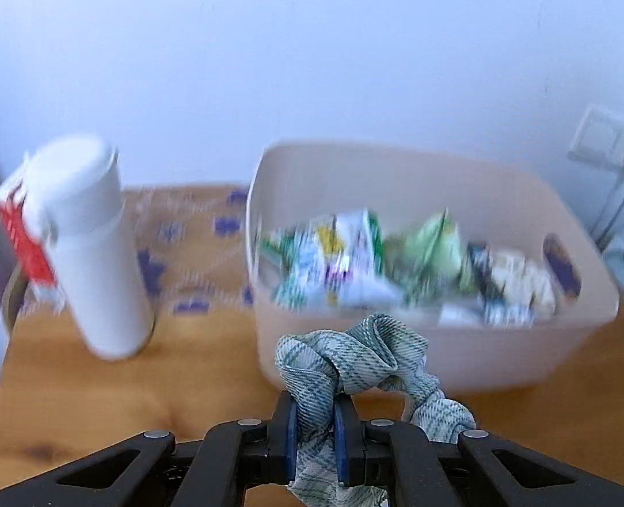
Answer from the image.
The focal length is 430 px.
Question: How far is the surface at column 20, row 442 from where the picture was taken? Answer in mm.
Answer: around 250 millimeters

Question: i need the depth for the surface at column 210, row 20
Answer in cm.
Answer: around 38.9 centimeters

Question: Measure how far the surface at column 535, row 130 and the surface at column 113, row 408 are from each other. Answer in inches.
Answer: around 22.5 inches

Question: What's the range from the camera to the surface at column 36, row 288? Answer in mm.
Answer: around 346 millimeters

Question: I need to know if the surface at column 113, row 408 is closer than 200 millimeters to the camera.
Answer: nope

